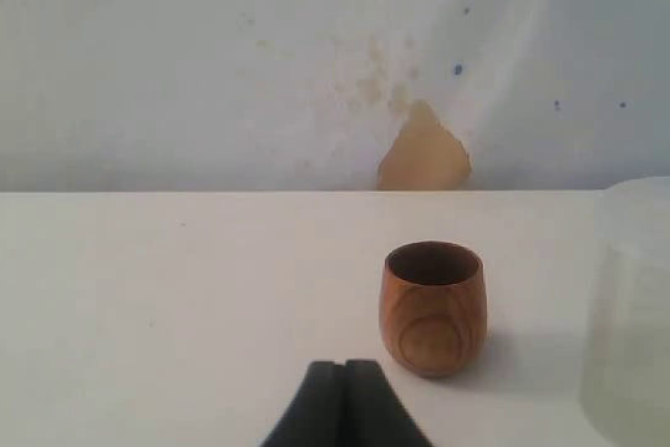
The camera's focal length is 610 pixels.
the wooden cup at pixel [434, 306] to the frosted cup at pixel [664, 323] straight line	0.131 meters
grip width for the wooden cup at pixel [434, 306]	0.074 meters
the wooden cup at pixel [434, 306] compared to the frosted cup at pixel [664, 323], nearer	The frosted cup
